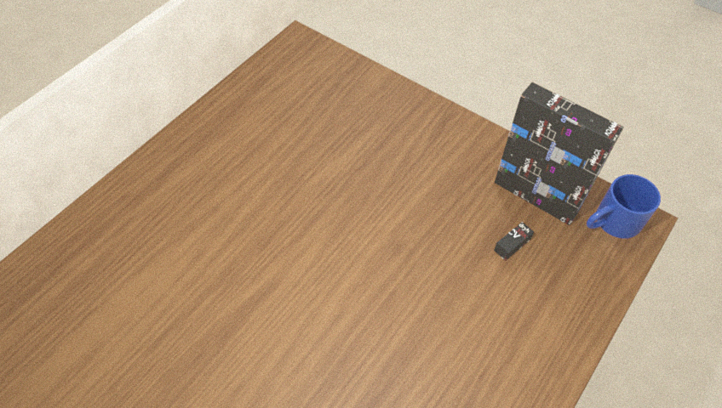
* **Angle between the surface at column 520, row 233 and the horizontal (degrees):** 0
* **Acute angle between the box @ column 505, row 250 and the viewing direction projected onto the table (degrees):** 50
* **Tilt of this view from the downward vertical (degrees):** 34
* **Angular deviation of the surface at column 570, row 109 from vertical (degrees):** 90
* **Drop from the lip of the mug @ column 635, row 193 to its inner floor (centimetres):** 7.0
